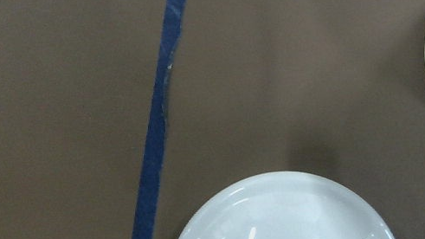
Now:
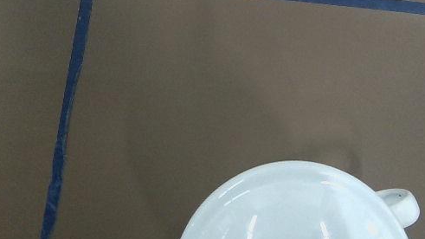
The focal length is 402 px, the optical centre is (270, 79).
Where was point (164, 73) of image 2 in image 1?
out of view
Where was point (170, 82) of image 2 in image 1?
out of view
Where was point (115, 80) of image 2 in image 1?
out of view
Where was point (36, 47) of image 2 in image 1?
out of view
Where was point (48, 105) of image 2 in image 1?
out of view
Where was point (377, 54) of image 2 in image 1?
out of view
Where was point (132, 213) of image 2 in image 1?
[297, 21]
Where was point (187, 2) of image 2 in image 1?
out of view
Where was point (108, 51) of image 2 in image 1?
out of view
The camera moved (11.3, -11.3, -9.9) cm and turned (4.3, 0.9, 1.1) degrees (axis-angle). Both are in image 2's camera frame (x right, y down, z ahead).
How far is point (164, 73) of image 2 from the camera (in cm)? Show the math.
Same point in image 1: out of view, so can't triangulate
Estimated depth ≈ 30.9 cm
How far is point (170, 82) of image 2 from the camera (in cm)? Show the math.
Same point in image 1: out of view, so can't triangulate
Estimated depth ≈ 30.8 cm
